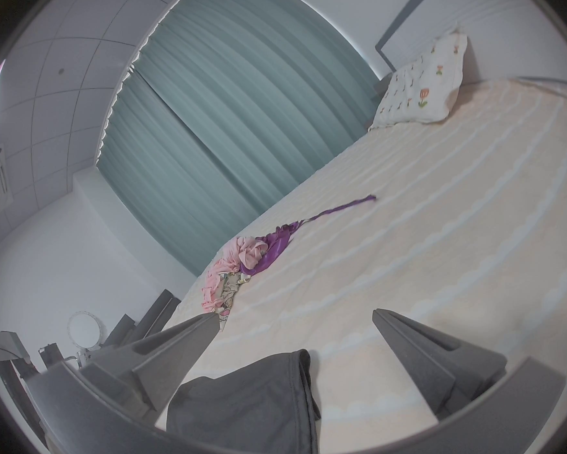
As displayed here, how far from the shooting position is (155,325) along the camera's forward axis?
165.9cm

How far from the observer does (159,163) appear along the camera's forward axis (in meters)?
1.639

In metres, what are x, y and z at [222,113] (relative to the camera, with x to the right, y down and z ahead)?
(-0.566, -1.027, 1.317)

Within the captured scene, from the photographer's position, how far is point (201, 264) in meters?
2.280

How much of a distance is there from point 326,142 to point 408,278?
4.627ft

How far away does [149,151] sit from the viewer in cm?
158.0

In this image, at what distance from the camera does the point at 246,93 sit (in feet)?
3.956

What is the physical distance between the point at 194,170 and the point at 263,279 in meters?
1.638

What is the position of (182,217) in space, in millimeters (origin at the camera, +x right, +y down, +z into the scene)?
(-1270, -120, 1941)

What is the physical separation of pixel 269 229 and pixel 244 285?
0.344 metres

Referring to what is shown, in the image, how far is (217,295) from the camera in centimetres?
45.6

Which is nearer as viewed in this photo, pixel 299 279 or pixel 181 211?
pixel 299 279

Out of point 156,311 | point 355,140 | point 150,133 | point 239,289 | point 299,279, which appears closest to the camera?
point 299,279

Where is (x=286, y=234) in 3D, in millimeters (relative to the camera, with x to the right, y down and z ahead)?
(9, 26, 551)

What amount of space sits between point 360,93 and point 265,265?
4.976 ft

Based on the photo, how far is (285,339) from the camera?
0.751 feet

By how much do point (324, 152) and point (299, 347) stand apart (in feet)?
4.770

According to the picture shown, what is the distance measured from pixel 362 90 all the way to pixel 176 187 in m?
2.117

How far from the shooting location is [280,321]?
270 millimetres

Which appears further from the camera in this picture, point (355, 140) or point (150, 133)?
point (150, 133)

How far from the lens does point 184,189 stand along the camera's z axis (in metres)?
1.742

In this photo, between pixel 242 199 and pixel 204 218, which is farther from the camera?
pixel 204 218

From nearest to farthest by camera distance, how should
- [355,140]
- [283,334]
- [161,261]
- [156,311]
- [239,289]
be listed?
[283,334]
[239,289]
[355,140]
[156,311]
[161,261]
